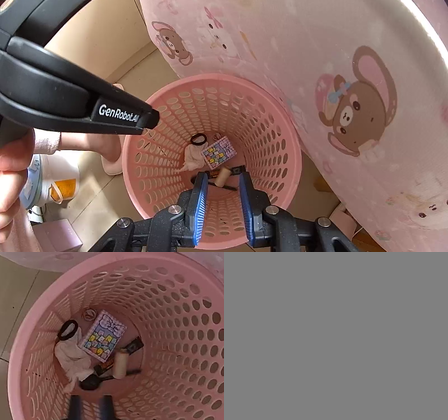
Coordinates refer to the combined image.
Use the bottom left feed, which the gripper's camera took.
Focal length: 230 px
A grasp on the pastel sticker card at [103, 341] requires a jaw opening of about 54 mm.
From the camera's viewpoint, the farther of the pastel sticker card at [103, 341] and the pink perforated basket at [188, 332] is the pastel sticker card.
